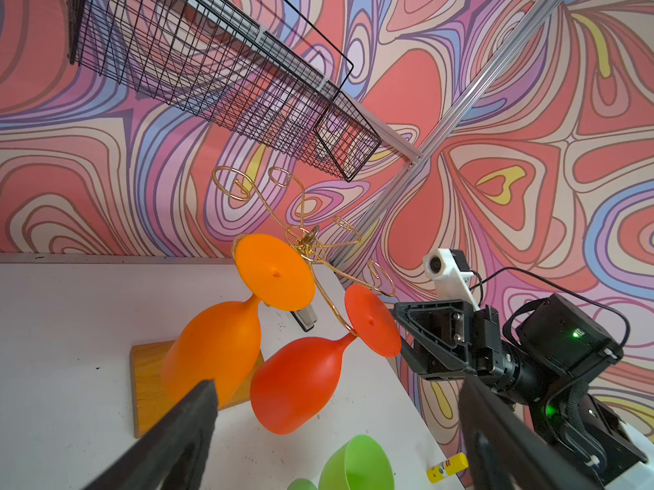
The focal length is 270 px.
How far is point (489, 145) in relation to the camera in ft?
2.345

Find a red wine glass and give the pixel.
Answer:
(297, 382)

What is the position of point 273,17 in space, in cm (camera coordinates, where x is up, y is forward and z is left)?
(33.3, 42.5, 8.4)

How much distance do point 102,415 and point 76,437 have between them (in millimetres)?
29

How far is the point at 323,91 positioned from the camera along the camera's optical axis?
0.501 m

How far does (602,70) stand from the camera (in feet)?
1.876

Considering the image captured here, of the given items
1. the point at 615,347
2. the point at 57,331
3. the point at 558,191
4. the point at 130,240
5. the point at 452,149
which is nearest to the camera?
the point at 615,347

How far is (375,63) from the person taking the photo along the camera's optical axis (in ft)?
1.873

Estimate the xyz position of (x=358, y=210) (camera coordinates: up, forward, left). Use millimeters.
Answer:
(107, 909, -106)

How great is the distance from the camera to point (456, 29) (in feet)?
1.977

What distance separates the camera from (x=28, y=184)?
41.0 cm

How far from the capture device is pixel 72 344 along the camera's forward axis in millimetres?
408

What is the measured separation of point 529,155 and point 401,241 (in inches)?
15.19

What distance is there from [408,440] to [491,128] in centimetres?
76.3

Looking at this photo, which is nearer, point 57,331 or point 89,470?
point 89,470

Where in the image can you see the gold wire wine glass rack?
(306, 241)

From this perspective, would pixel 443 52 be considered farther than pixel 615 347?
Yes

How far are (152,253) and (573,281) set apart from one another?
3.006ft

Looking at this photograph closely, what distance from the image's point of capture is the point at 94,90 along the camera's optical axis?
379mm
